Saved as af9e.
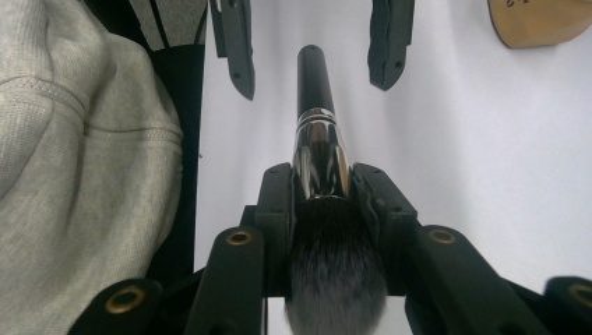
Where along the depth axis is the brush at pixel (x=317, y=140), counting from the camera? About 4.0 in.
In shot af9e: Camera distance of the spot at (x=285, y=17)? About 10.1 in.
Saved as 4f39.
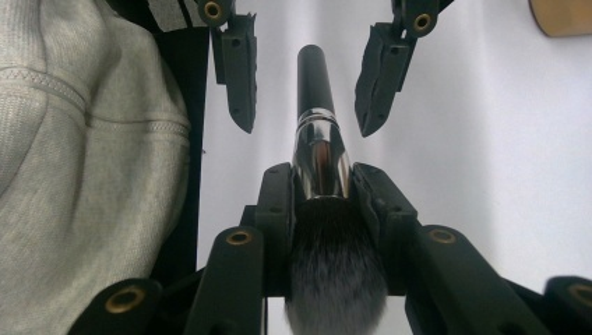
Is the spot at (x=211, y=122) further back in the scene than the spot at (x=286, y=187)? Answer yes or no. Yes.
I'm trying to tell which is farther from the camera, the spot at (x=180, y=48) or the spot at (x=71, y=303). The spot at (x=180, y=48).
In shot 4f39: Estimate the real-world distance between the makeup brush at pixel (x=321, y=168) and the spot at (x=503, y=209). About 7.0 in.
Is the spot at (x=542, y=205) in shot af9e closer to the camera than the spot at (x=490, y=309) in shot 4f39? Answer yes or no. No.
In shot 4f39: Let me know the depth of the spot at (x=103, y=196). About 9.5 in.
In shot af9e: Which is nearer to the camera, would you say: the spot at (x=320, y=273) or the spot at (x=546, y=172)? The spot at (x=320, y=273).
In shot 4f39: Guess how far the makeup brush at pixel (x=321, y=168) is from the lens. About 3.6 in.
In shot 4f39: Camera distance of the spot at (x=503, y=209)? About 8.1 in.
